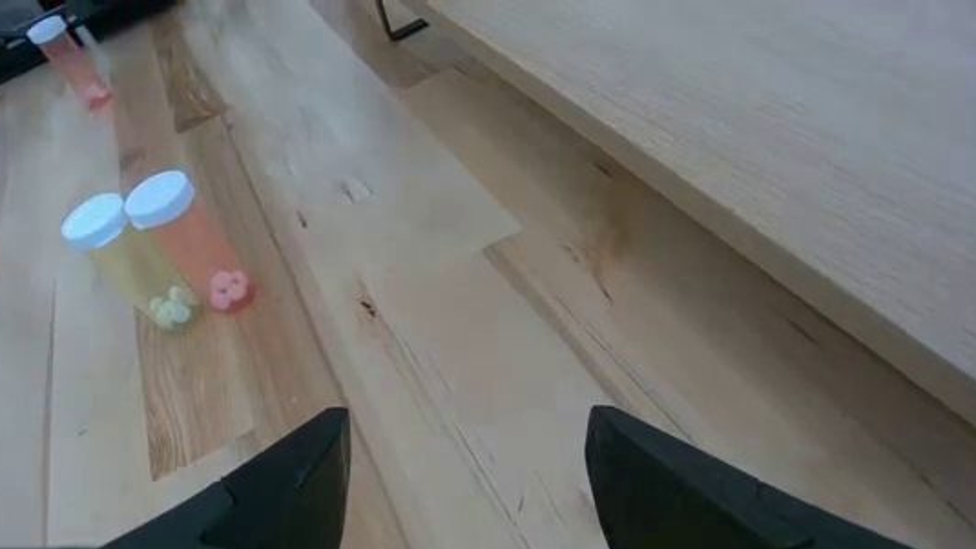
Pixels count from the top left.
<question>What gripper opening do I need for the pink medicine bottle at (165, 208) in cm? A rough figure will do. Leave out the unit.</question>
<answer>2</answer>
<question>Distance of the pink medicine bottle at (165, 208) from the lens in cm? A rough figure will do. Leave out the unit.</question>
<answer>22</answer>
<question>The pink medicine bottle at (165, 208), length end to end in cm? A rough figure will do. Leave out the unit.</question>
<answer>6</answer>
